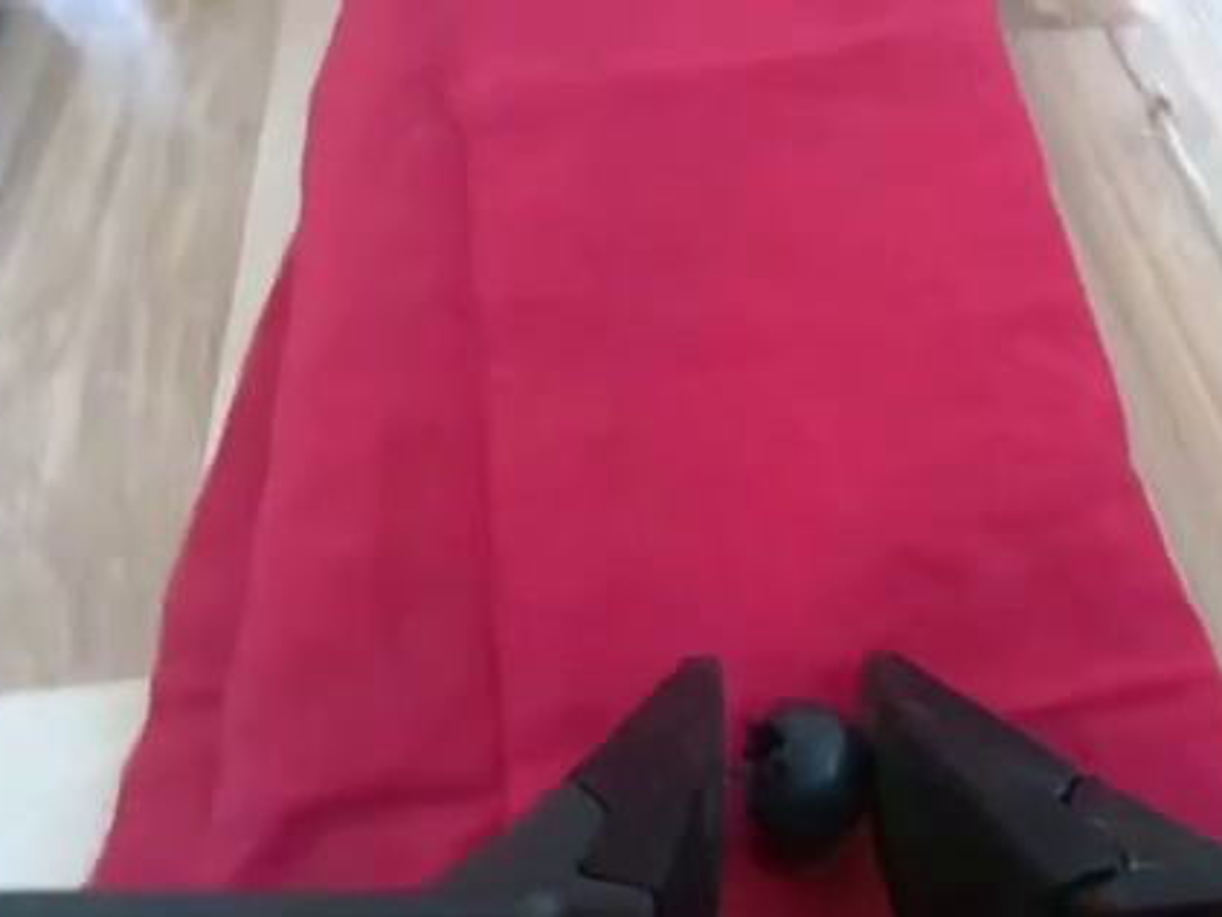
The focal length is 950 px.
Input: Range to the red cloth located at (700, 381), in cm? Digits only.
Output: 13.3
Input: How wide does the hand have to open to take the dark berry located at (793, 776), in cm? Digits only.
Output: 1.3
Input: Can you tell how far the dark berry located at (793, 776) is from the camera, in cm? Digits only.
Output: 9.8
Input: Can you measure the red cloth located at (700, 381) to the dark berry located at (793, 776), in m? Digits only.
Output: 0.059
